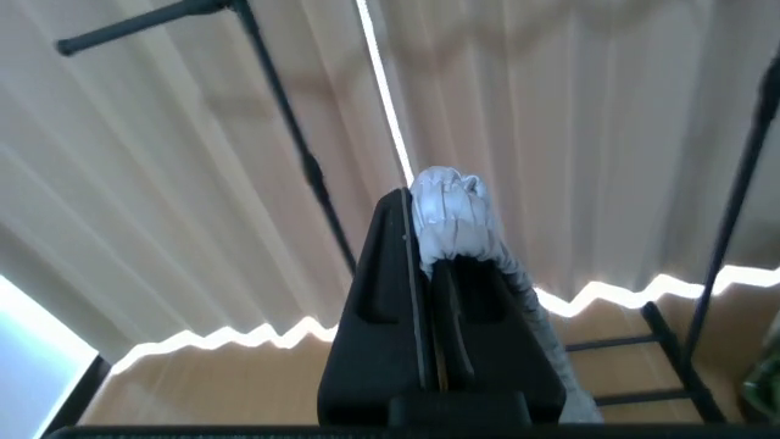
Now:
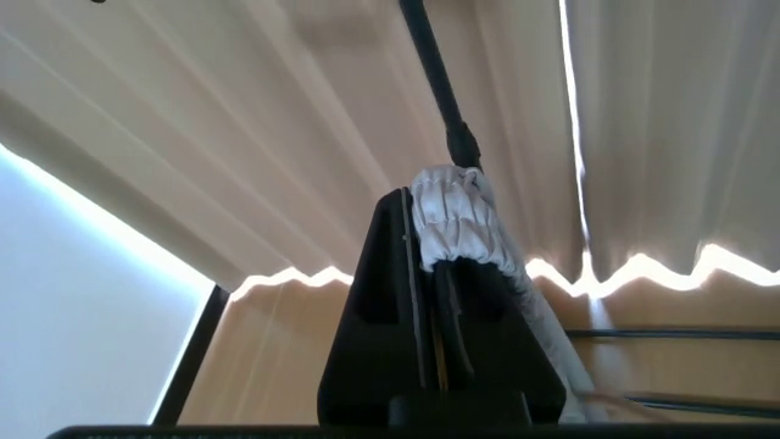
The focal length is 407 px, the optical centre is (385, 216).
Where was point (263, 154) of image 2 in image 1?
[169, 206]
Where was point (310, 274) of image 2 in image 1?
[204, 335]
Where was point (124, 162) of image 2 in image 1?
[22, 214]
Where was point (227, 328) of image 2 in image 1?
[101, 407]
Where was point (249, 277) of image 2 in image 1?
[137, 345]
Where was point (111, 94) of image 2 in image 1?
[26, 147]
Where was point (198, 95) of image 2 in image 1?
[114, 151]
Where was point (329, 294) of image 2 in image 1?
[221, 360]
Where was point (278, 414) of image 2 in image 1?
out of view
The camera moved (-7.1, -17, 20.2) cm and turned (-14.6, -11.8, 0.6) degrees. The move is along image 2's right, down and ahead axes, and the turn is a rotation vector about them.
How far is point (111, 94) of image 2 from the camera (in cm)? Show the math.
Same point in image 1: (26, 147)
Lens distortion: small
Without the rotation = (26, 147) rotated by (14.6, 11.8, -0.6) degrees = (134, 55)
Parallax in y = 55 - 94 = -39 px
Pixels from centre = 55 - 216 = -161 px
Depth = (focal length × move down - pixels from centre × move ahead) / parallax = (407 × (-17) - (-161) × 20.2) / (-39) = (-6919 - (-3252.2)) / (-39) = -3666.8 / (-39) = 94.0 cm
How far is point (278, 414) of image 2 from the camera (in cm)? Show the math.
Same point in image 1: out of view, so can't triangulate
Estimated depth ≈ 134.0 cm
